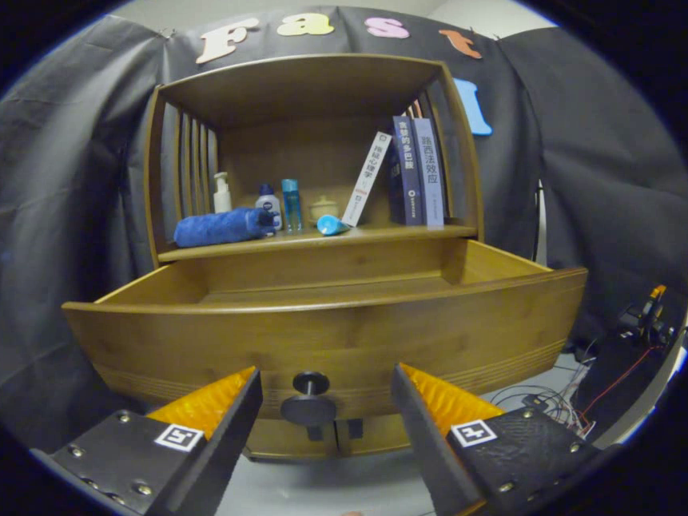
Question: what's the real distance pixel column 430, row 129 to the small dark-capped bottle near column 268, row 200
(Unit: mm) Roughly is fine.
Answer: Around 434 mm.

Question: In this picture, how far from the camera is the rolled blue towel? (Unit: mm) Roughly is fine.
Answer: The depth is 415 mm.

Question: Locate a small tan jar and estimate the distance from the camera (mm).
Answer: column 324, row 208, 617 mm

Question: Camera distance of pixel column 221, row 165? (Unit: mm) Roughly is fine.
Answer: Its depth is about 682 mm.

